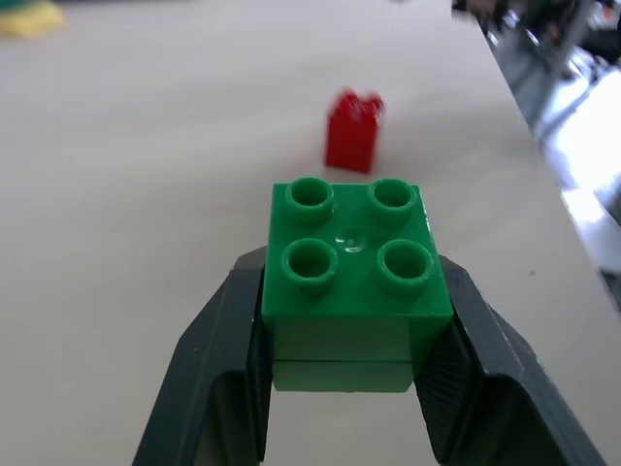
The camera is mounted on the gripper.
Input: Depth to the spot at (299, 376), please. Roughly is fine.
Output: 8 cm.
Input: Along the viewing direction, how far away is the green cube located at (351, 256)? Roughly is fine.
Output: 7 cm.
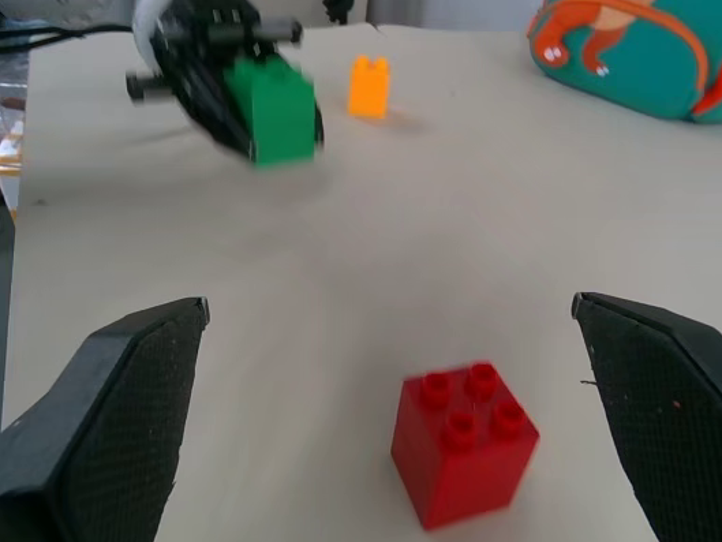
Input: Depth to the yellow-orange cube located at (370, 88), please. Roughly is fine.
Output: 44 cm.
Input: Along the viewing direction, how far away is the spot at (595, 302)? Roughly is fine.
Output: 10 cm.
